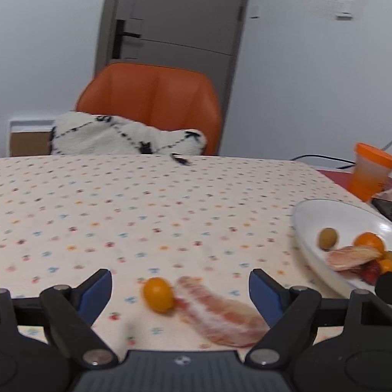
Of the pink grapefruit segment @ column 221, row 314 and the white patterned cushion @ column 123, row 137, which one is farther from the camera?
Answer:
The white patterned cushion.
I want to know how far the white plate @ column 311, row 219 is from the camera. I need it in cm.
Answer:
33.5 cm.
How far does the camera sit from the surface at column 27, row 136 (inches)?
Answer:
52.7 in.
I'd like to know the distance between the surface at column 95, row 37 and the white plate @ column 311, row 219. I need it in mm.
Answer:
1546 mm.
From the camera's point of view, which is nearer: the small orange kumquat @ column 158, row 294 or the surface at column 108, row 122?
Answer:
The small orange kumquat @ column 158, row 294.
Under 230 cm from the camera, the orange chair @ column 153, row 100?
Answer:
Yes.
